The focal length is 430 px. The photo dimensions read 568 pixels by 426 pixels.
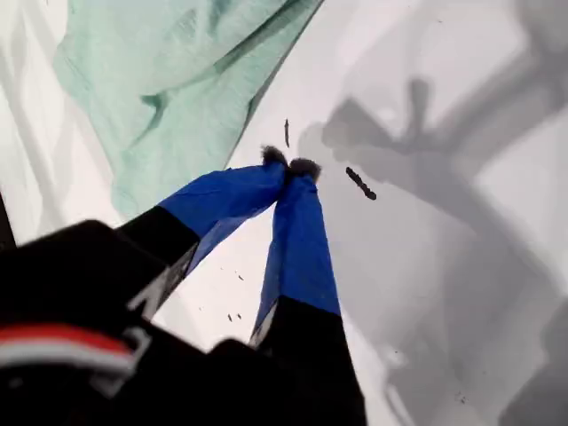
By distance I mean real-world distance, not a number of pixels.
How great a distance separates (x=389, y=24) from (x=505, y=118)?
0.044 m

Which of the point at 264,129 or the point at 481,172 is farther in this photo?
the point at 264,129

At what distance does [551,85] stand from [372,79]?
52 mm

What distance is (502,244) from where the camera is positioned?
12.9cm

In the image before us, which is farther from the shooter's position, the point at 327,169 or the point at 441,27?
the point at 327,169

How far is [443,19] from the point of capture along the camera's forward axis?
0.119m

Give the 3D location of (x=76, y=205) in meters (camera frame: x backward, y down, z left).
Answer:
(-0.456, -0.008, 0.213)

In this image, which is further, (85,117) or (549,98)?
(85,117)

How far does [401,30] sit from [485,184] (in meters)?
0.051

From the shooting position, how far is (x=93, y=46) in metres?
0.287

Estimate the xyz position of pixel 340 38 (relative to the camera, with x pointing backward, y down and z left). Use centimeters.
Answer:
(-14.7, -5.9, -2.0)

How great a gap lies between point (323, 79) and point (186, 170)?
11.4 centimetres

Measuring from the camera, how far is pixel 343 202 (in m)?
0.169

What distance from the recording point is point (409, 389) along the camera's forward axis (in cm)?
17.1

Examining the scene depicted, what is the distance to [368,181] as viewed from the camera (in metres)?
0.157

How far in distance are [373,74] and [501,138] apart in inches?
1.77

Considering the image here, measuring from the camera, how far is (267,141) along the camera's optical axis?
191 mm

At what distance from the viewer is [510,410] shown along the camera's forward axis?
14.5 centimetres

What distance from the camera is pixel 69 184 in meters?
0.456

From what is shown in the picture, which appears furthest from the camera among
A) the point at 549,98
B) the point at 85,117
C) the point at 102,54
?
the point at 85,117

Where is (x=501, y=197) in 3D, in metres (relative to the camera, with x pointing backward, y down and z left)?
(-0.124, -0.004, -0.062)

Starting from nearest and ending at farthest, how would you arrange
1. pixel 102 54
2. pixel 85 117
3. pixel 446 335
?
1. pixel 446 335
2. pixel 102 54
3. pixel 85 117

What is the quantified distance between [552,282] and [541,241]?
0.012m
